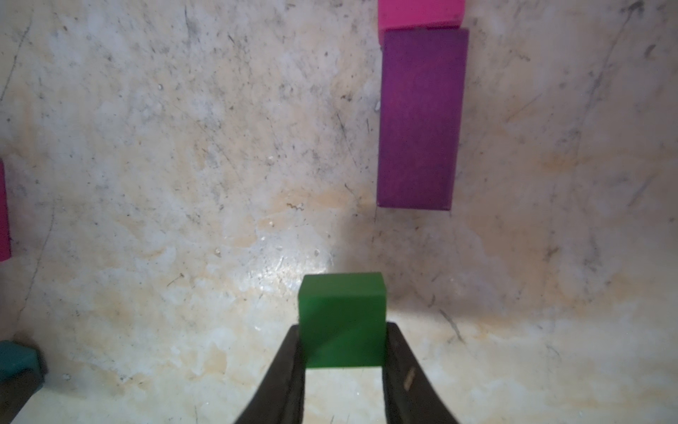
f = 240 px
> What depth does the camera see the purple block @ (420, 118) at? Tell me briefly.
The purple block @ (420, 118) is at a depth of 8.9 cm.
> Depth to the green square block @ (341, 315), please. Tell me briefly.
The estimated depth of the green square block @ (341, 315) from the camera is 8.4 cm.
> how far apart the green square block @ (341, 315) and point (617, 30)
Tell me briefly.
The distance of the green square block @ (341, 315) from point (617, 30) is about 14.0 cm.
